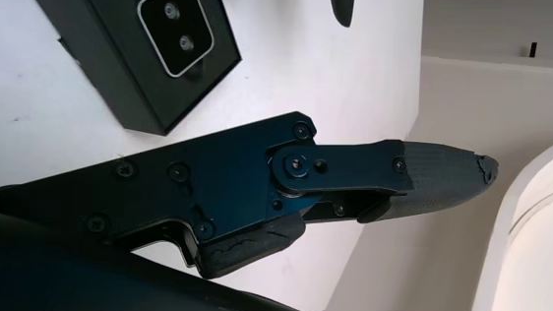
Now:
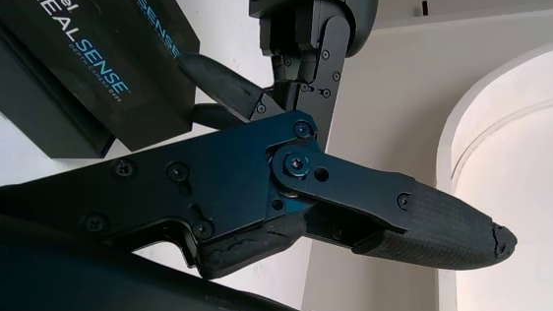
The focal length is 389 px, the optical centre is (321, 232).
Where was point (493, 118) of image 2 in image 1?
out of view
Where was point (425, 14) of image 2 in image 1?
[531, 56]
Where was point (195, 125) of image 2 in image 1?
hidden
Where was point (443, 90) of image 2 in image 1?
[528, 137]
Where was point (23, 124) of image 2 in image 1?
[105, 92]
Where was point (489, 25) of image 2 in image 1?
out of view
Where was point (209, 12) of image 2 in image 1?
[306, 17]
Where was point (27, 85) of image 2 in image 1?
[114, 60]
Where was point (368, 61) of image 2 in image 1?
[458, 91]
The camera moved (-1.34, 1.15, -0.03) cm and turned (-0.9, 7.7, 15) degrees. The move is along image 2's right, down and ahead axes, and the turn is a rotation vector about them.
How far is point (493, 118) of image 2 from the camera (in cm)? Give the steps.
Same point in image 1: out of view, so can't triangulate
Depth ≈ 80.0 cm
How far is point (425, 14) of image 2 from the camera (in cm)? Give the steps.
Same point in image 1: (531, 56)
Lens distortion: small
Corrected for the turn = (531, 56) rotated by (0.9, -7.7, -15) degrees = (420, 18)
Disparity in x = 420 − 425 = -5 px, too small to triangulate
Depth ≈ 97.2 cm
